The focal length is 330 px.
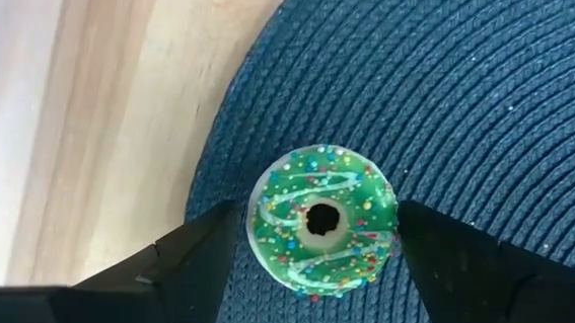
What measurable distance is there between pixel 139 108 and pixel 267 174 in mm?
55

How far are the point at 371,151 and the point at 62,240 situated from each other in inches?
4.68

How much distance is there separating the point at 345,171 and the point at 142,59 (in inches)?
3.26

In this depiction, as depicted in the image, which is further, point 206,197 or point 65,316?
point 206,197

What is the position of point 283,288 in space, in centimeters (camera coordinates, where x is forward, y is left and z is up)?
(12.0, 0.1, -4.6)

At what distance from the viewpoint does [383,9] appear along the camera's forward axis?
4.53 inches

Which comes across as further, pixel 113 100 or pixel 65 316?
pixel 113 100

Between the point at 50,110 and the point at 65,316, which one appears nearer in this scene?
the point at 65,316

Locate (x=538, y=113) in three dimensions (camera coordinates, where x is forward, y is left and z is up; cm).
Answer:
(11.7, -9.1, 1.7)

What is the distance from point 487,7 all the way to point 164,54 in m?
0.12

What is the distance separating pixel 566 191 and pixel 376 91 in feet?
0.26

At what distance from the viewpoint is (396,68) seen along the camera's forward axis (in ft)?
0.38

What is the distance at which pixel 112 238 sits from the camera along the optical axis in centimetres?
12.3

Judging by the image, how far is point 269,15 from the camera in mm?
117

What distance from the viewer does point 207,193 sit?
119 millimetres

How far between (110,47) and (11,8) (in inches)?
1.48

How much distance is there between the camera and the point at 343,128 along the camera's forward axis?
0.384 ft

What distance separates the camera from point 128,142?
0.397 feet

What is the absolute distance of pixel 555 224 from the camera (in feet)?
0.39

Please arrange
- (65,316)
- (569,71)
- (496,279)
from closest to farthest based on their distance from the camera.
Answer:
(65,316) < (496,279) < (569,71)

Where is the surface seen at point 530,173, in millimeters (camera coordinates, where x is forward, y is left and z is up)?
(118, -89, -4)

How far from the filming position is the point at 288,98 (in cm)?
11.7

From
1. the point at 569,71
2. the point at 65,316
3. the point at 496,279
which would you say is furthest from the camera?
the point at 569,71
